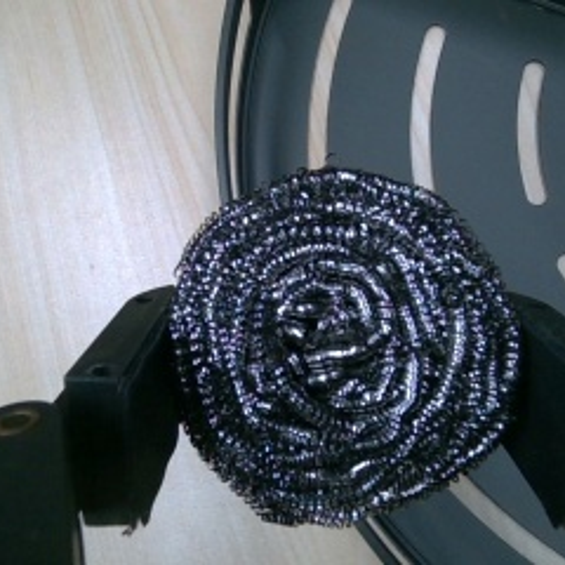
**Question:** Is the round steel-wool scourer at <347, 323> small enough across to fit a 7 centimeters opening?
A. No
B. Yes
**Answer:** B. Yes

